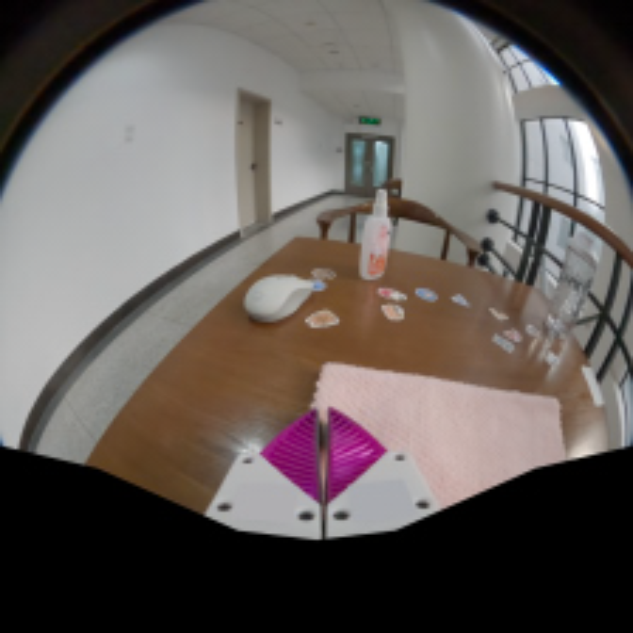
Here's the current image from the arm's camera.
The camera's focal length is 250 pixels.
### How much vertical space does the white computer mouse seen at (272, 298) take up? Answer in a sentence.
It's 1.5 inches tall.

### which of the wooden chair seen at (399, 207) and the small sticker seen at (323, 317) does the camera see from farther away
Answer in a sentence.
The more distant is the wooden chair.

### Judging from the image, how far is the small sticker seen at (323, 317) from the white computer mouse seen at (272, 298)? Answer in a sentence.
It comes to 2.8 inches.

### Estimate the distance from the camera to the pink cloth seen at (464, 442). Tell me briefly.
Roughly 6.2 inches.

